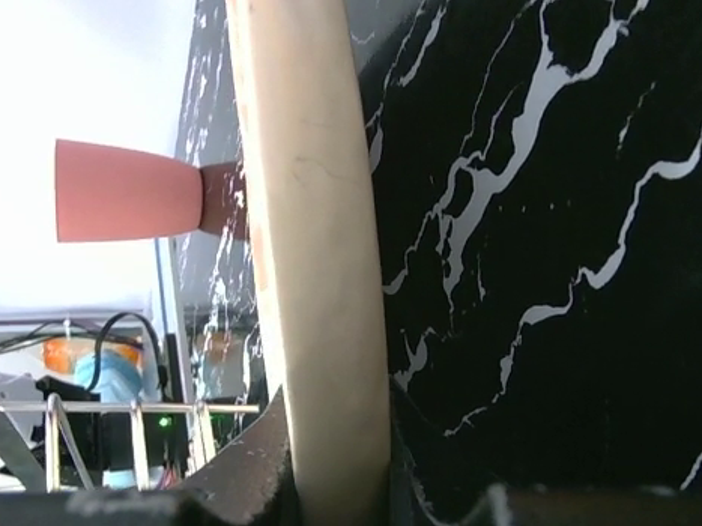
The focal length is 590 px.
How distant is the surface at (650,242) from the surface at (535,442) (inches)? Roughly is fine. 2 in
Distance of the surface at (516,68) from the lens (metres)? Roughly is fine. 0.13 m
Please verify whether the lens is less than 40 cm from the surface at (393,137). yes
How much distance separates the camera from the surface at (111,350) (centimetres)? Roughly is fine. 85 cm
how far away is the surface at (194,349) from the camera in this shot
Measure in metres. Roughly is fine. 0.50 m
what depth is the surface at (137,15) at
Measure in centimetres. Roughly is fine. 56 cm
